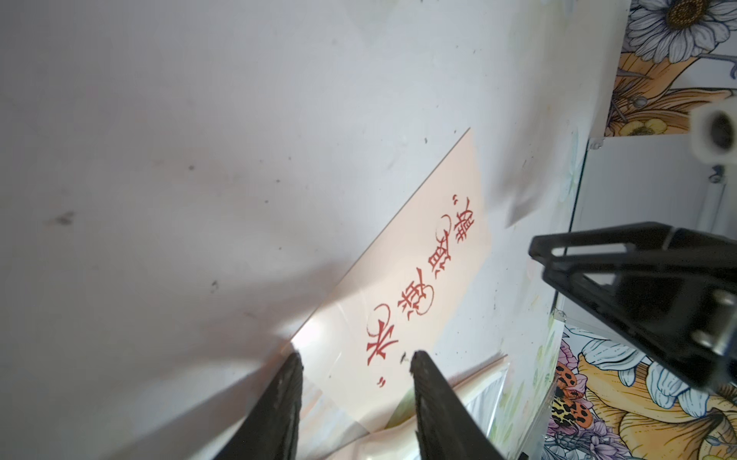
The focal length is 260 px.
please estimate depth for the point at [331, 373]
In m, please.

0.11 meters

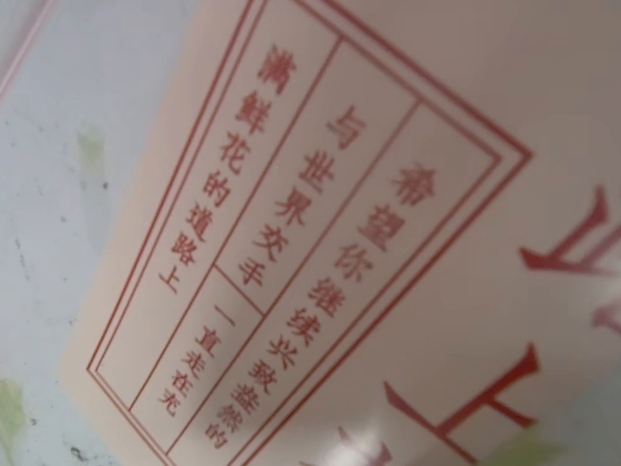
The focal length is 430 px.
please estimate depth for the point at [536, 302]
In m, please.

0.07 meters

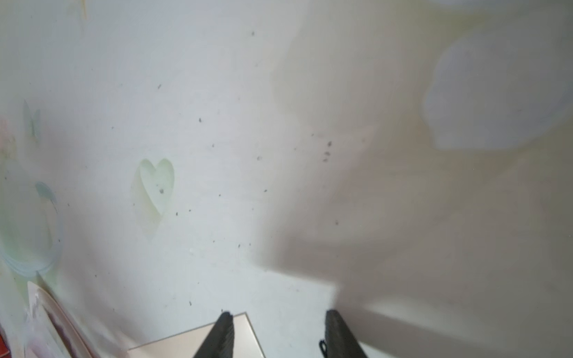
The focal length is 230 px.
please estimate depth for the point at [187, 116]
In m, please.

0.13 meters

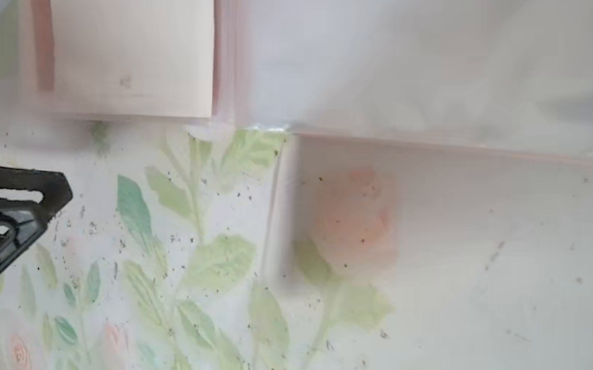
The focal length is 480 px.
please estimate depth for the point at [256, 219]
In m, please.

0.25 meters

